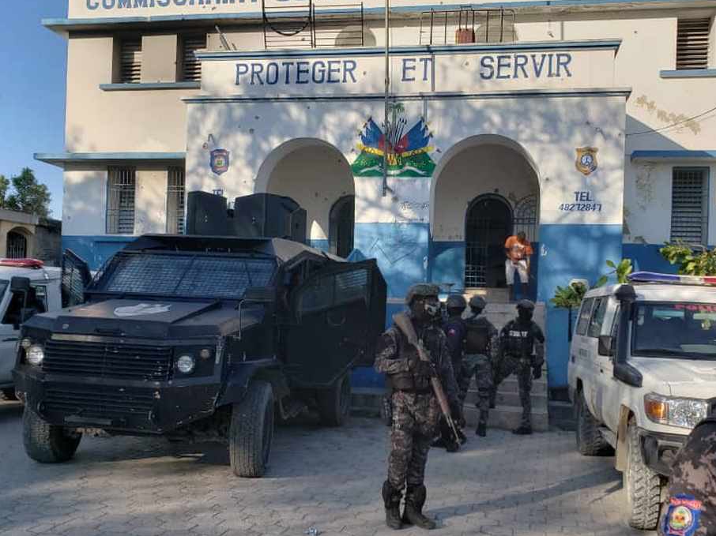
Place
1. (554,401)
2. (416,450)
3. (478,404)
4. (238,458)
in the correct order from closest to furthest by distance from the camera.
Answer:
1. (416,450)
2. (238,458)
3. (478,404)
4. (554,401)

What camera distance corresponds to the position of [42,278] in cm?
848

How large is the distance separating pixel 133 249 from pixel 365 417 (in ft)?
12.6

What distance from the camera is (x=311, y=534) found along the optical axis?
4268mm

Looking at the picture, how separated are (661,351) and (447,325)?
109 inches

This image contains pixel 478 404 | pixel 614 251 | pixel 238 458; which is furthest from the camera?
pixel 614 251

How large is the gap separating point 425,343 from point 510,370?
3.76 meters

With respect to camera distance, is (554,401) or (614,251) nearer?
(554,401)

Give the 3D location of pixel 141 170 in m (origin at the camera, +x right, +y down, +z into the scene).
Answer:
(-5.22, -2.34, 15.59)

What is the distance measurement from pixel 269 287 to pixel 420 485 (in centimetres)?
257

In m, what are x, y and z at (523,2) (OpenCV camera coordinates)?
(3.67, -5.86, 13.97)

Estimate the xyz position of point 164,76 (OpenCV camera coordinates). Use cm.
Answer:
(-466, -462, 1562)

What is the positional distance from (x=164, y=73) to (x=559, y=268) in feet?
34.3

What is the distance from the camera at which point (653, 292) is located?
5520 mm

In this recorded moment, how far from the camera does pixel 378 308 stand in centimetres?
897

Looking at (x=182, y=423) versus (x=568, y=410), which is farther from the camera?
(x=568, y=410)

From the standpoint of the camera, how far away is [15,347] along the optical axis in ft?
25.2

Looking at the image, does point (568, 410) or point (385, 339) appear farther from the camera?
point (568, 410)

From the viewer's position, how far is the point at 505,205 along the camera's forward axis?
14.3m

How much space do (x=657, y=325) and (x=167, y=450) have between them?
4867 millimetres

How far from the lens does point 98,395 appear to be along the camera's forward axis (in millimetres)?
5140

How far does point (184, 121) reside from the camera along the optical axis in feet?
50.0

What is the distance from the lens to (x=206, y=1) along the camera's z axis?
1561 cm
